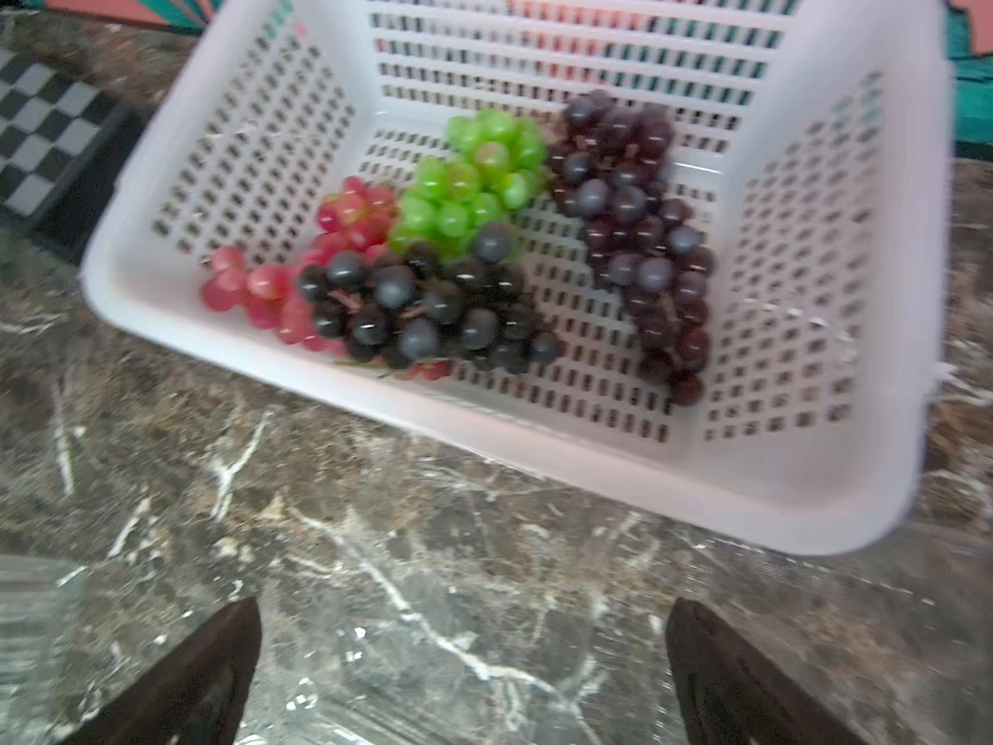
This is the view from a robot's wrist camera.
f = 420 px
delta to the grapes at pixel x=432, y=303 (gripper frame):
1 cm left, 3 cm up, 12 cm forward
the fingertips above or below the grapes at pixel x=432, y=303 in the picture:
below
